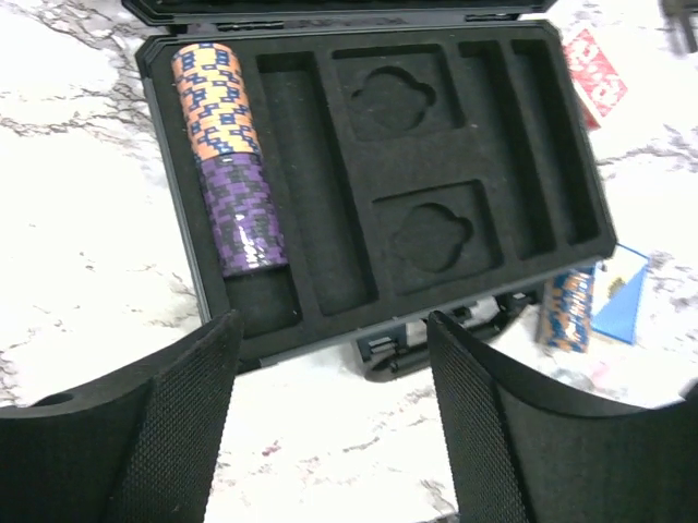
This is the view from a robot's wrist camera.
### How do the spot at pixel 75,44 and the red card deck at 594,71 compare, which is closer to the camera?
The spot at pixel 75,44, by the look of it.

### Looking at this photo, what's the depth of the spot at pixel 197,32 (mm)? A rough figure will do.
I'd estimate 263 mm.

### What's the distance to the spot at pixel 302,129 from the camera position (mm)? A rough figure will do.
It's about 297 mm away.

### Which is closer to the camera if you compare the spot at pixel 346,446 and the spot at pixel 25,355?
Closer: the spot at pixel 25,355

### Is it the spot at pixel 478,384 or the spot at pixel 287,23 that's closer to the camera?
Going with the spot at pixel 478,384.

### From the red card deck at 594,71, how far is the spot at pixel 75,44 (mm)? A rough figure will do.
My estimate is 450 mm.

